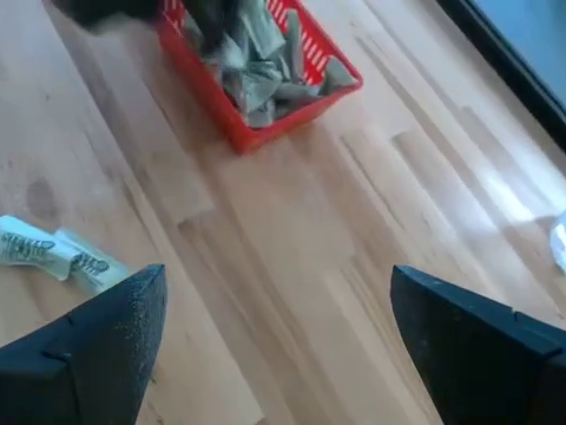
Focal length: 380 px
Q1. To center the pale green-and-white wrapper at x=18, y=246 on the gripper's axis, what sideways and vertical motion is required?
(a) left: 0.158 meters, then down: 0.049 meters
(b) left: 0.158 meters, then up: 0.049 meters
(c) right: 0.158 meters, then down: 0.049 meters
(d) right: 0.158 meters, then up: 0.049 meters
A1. a

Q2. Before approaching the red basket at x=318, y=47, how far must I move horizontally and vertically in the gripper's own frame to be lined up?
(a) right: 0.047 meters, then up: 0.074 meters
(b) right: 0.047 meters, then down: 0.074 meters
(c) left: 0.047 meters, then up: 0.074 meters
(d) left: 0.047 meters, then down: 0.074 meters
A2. a

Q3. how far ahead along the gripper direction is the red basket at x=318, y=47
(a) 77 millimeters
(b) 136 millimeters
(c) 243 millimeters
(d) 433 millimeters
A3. c

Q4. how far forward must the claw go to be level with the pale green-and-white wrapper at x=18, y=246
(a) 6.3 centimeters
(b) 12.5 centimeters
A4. b

